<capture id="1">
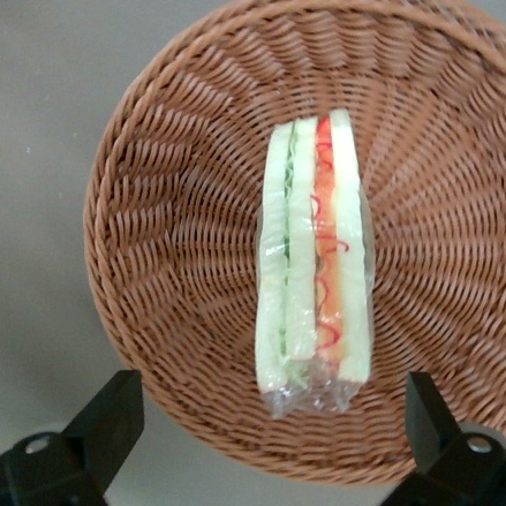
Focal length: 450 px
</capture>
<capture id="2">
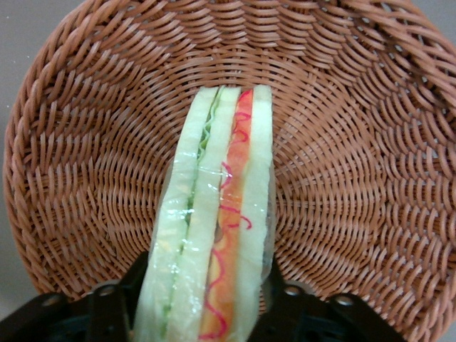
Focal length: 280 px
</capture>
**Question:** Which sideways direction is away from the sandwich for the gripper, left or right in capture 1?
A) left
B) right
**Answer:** A

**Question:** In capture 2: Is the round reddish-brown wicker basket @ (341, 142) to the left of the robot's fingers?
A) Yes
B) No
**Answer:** B

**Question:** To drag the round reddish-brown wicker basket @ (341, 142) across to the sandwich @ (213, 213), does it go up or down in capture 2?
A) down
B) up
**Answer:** A

